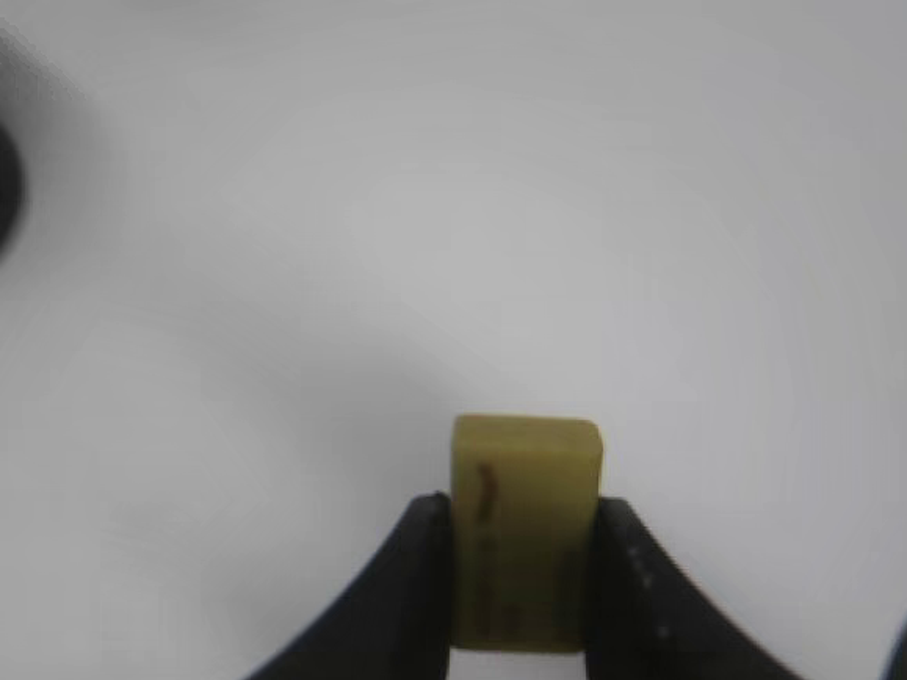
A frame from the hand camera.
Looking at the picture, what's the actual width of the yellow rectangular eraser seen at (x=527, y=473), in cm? 1.9 cm
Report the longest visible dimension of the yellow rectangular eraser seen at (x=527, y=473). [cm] 3.5 cm
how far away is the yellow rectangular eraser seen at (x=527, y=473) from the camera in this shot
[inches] 4.1 in
